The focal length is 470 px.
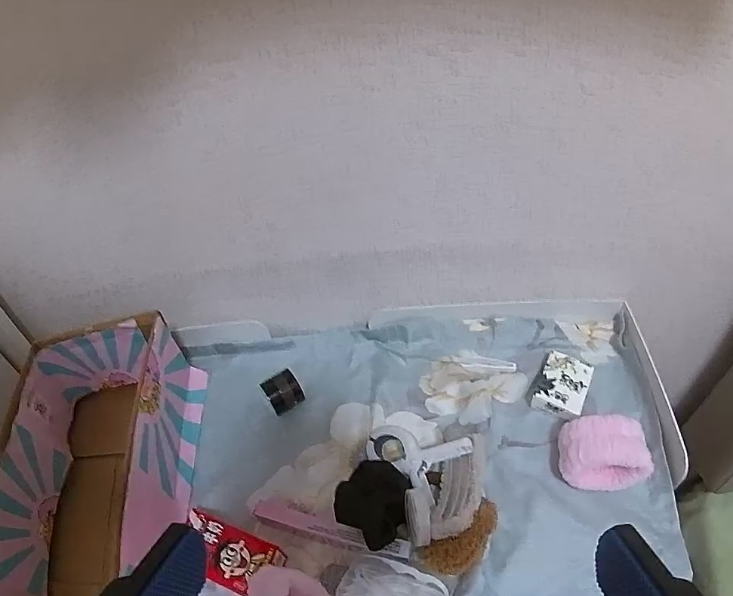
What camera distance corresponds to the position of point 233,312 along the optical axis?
0.450 m

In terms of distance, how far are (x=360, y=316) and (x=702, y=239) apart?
0.354m

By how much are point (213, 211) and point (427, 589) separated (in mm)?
341

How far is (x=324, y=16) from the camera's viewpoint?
0.264 meters

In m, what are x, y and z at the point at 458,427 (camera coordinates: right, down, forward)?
(0.080, 0.111, 0.386)

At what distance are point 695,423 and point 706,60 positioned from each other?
490 mm

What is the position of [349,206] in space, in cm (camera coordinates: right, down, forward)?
(-1.4, -7.5, 37.5)

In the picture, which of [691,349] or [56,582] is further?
[691,349]

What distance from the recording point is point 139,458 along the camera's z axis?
0.312 meters

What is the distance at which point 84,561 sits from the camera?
32.5 centimetres

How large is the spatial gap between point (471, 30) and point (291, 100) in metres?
0.132

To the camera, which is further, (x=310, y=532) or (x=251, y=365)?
(x=251, y=365)

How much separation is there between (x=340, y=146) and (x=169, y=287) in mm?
215

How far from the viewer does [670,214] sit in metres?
0.355

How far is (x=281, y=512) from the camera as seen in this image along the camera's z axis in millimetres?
342

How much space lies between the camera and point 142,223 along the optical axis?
0.372 metres

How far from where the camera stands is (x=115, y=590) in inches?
2.71

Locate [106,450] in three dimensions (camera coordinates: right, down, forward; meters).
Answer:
(-0.274, 0.143, 0.408)

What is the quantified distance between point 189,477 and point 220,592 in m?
0.114

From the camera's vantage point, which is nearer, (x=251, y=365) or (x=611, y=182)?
(x=611, y=182)

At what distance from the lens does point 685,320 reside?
443 millimetres
